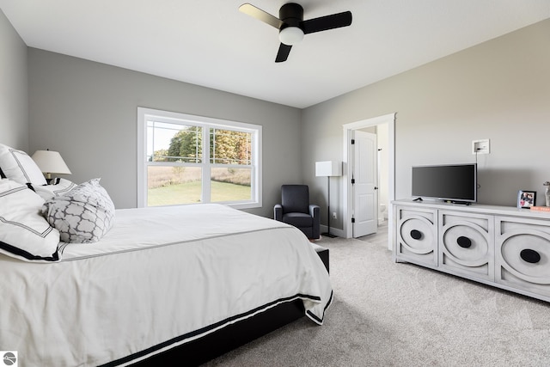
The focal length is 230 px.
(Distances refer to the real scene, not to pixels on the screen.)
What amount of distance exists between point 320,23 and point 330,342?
2.52 meters

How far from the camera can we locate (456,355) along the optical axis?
4.85 ft

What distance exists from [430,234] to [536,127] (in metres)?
1.50

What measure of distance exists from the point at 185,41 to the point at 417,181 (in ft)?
11.1

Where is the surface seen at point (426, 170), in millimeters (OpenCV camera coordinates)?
(1975, -168, 3025)

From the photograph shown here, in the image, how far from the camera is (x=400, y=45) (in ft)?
8.90

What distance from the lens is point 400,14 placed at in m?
2.19

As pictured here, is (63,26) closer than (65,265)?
No

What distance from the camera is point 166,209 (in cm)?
276

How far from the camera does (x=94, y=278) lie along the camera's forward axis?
1.04m

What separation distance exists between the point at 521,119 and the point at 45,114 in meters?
5.47

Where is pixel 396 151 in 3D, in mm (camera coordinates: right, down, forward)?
(1870, -489, 3574)

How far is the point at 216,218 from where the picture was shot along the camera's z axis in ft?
6.79

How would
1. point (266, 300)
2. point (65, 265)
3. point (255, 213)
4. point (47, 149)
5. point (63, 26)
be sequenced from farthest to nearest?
1. point (255, 213)
2. point (47, 149)
3. point (63, 26)
4. point (266, 300)
5. point (65, 265)

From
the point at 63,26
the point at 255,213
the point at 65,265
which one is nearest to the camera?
the point at 65,265

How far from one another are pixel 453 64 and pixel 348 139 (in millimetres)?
1782

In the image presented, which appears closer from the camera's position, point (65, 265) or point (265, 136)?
point (65, 265)

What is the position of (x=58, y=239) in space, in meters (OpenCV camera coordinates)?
(-1.07, 0.28, 1.15)

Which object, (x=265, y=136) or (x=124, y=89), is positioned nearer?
(x=124, y=89)

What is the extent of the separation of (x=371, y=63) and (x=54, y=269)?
3.70 metres

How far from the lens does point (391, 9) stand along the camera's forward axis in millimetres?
2119

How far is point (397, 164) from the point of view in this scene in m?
3.57

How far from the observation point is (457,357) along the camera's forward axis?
146cm
